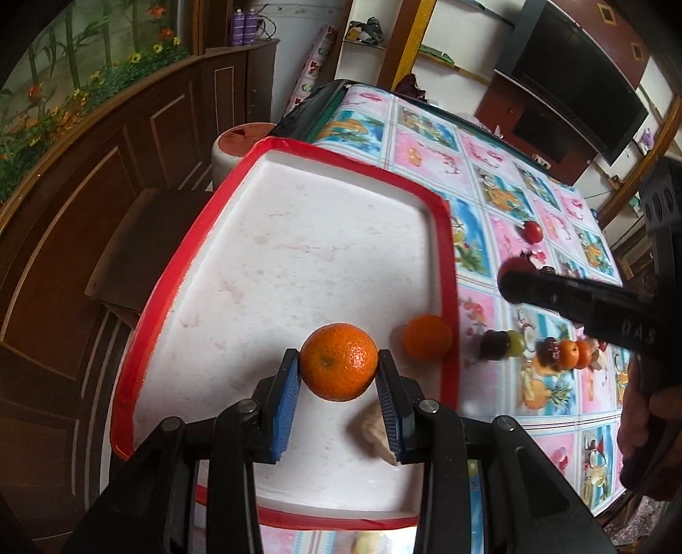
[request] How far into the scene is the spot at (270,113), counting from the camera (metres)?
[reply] 1.431 metres
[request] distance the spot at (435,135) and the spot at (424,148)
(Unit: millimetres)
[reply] 94 millimetres
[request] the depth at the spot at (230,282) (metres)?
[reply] 0.181 metres
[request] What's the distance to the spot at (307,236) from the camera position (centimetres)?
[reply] 21.7 centimetres
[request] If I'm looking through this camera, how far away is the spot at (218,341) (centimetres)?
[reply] 15.9 centimetres
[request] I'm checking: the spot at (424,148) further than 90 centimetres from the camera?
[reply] No
